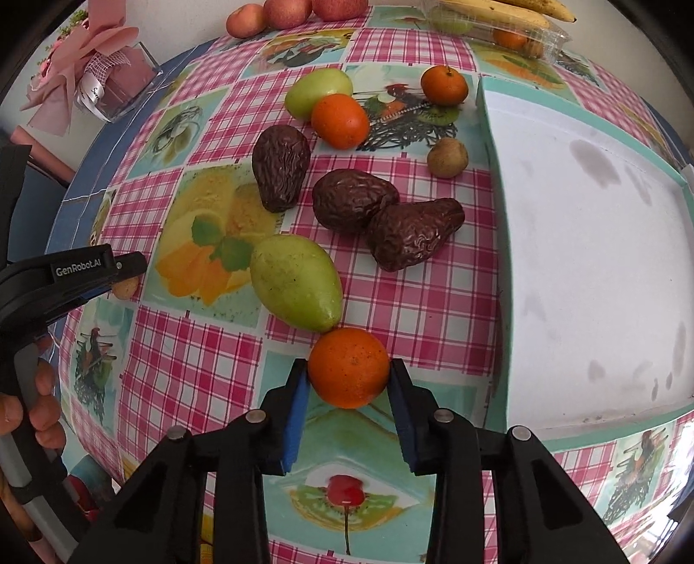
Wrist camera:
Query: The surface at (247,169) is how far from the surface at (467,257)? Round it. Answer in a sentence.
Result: Measured in 3D, the distance from the surface at (467,257) to the surface at (247,169) is 16 centimeters.
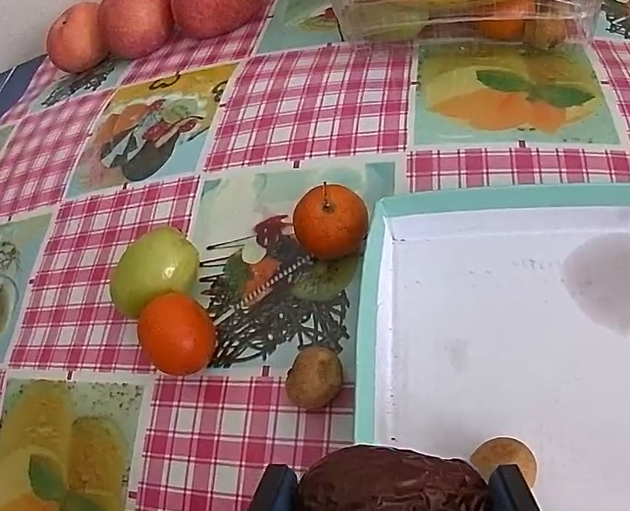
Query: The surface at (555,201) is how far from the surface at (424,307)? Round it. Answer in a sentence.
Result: Measured in 3D, the distance from the surface at (424,307) to the surface at (555,201) is 8 centimeters.
